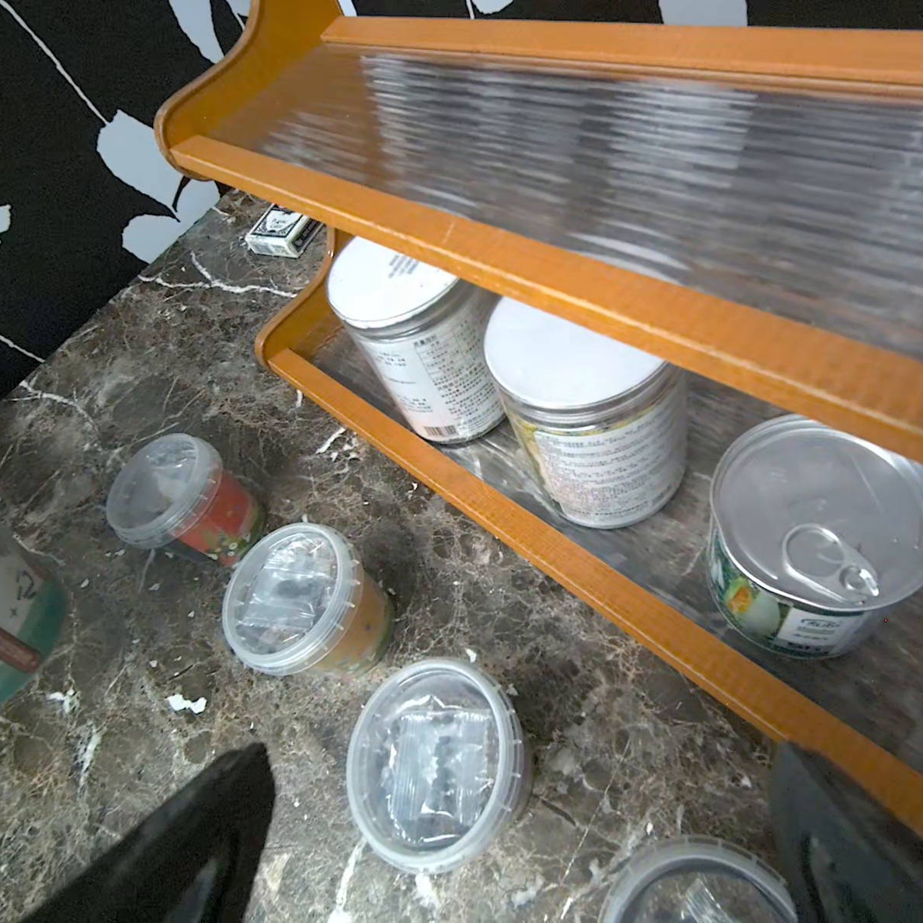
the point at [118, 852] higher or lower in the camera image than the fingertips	lower
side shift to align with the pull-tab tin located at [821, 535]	right by 10.7 centimeters
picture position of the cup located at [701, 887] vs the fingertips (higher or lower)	lower
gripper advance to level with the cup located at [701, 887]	2.7 centimeters
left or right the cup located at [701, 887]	right
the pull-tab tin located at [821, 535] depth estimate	18.2 centimeters
